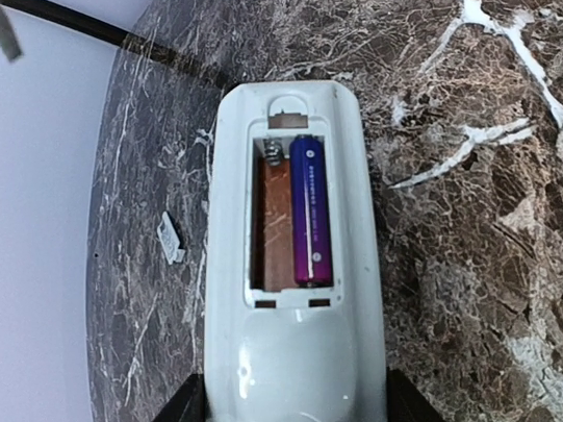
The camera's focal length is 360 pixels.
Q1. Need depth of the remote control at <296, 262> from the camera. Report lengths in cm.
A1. 9.5 cm

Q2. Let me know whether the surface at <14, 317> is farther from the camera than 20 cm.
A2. Yes

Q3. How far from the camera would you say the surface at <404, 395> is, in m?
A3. 0.076 m

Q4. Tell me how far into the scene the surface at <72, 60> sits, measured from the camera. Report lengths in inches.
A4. 24.2 in

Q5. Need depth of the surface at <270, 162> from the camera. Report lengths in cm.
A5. 10.9 cm

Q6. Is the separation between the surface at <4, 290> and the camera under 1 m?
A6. Yes

